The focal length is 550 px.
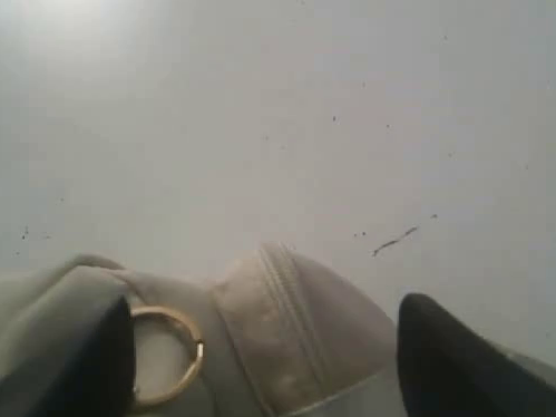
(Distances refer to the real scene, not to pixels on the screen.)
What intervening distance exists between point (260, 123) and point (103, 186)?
0.359 ft

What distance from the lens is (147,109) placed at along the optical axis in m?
0.374

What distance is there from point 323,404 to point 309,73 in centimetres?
25.7

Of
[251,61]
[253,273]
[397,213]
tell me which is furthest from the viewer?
[251,61]

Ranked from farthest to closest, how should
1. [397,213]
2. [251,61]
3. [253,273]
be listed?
[251,61] → [397,213] → [253,273]

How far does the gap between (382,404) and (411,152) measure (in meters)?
0.198

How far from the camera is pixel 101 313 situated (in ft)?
0.348

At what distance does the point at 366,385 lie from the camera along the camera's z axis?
0.162 metres

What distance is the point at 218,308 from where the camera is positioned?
168 mm

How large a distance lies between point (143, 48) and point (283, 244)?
193 mm

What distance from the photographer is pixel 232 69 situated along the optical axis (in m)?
0.379

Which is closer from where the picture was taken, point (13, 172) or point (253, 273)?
point (253, 273)

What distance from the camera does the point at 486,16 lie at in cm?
36.6

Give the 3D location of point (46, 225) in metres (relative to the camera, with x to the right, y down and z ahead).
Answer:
(-0.146, 0.011, 0.344)

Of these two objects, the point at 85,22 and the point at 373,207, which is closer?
the point at 373,207

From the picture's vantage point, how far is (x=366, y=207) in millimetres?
318

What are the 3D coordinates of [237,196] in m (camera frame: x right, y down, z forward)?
(-0.024, -0.007, 0.333)

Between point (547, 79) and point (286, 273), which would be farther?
point (547, 79)

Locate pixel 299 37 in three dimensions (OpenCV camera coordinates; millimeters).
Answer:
(15, -120, 383)

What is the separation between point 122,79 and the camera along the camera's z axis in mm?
390

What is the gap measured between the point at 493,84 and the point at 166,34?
23.0 centimetres

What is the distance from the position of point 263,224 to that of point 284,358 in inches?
6.54

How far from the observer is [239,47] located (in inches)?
15.24
